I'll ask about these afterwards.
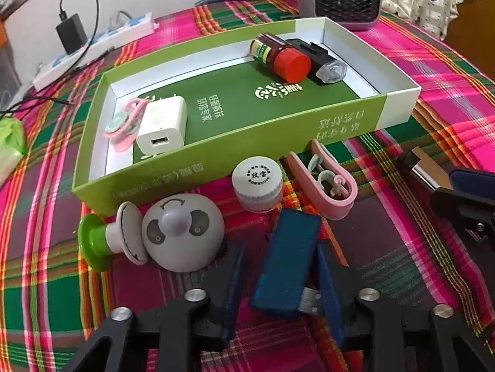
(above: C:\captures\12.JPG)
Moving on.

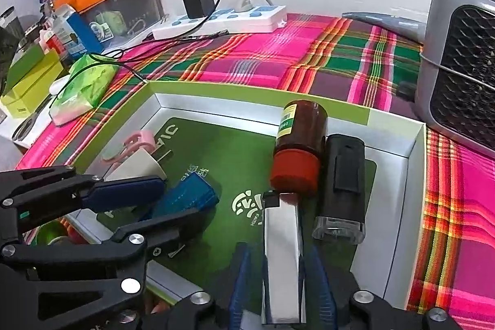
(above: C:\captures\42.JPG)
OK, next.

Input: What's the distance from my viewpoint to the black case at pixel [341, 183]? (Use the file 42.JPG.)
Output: ~5 inches
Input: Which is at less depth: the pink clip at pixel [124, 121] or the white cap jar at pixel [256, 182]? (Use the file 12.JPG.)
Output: the white cap jar
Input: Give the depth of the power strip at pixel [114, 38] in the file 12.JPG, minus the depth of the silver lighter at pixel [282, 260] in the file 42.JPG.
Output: 7 inches
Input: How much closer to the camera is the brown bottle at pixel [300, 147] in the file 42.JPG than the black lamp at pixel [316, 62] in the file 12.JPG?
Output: 2 inches
